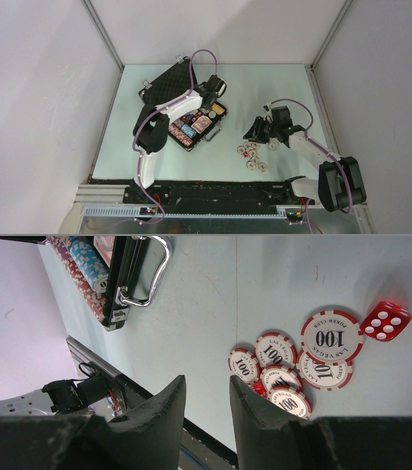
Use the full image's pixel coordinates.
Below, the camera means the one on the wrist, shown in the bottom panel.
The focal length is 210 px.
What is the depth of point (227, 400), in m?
0.257
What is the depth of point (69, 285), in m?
0.504
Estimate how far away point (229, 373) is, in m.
0.236
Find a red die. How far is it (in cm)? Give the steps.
Pixel: (386, 321)
Endpoints: (373, 338), (398, 305)
Size in pixels = √((398 − 373)² + (338 − 305)²) = 41 px
Actual size ≈ 2.2 cm
Depth = focal length × actual size / size in pixels = 210 × 2.2 / 41 = 11.3 cm
